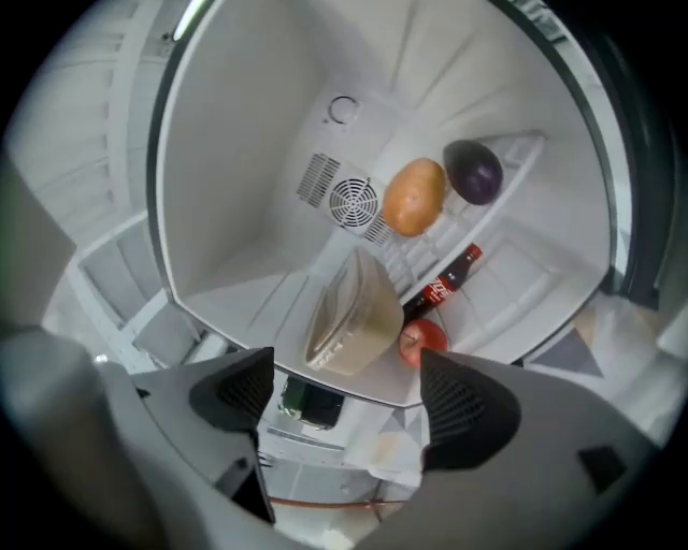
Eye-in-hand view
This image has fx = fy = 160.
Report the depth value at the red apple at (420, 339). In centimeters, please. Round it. Approx. 22 centimeters
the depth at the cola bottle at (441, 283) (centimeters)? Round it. Approx. 27 centimeters
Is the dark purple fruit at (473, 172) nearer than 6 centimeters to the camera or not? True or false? False
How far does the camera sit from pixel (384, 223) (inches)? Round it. Approx. 11 inches
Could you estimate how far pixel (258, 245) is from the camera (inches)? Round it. Approx. 12 inches
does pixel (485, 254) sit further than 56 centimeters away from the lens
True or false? False
